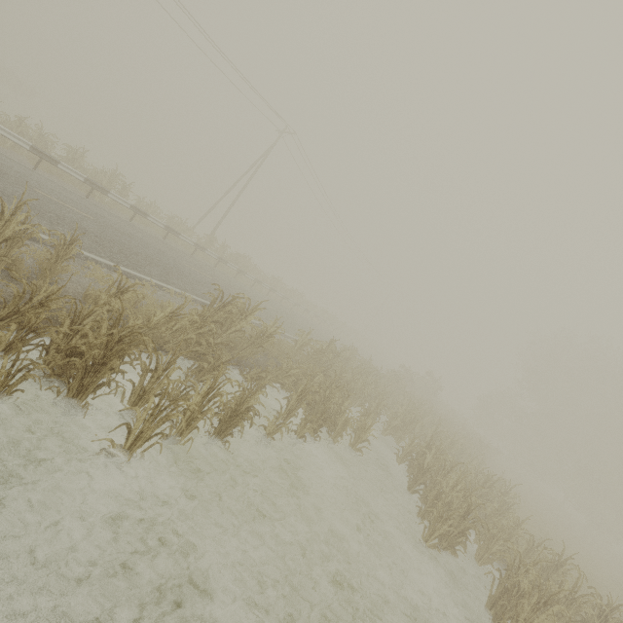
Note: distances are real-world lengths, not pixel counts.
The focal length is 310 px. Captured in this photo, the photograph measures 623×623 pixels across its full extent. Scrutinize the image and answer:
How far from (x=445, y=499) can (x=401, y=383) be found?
12.4 metres

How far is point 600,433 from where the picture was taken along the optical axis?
32344 millimetres

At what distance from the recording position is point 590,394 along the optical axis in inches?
1248

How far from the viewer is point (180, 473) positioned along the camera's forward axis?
536 cm

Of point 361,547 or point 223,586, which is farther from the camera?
point 361,547

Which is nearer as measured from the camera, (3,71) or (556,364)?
(556,364)

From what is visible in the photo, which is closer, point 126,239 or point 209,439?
point 209,439

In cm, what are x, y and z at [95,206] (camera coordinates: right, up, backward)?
(-920, 446, -1329)

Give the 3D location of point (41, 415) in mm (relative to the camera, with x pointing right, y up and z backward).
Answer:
(-3997, -1534, -4609)

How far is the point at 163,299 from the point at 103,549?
7126 millimetres

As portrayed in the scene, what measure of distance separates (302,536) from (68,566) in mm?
3919

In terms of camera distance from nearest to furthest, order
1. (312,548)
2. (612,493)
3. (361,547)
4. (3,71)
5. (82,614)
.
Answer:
(82,614) < (312,548) < (361,547) < (612,493) < (3,71)

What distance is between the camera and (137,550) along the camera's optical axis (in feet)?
12.8

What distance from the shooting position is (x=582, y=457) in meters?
29.3

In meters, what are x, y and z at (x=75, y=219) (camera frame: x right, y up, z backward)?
(-7.46, 2.91, -9.84)

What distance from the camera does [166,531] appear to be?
4332 millimetres

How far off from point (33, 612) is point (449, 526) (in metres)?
8.74

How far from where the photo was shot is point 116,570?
11.7ft

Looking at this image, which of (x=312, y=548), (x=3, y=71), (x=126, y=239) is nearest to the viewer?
(x=312, y=548)

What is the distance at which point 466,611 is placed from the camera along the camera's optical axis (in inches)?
269

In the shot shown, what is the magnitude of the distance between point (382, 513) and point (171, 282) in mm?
9795

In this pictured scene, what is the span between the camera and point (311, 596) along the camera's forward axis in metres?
4.96
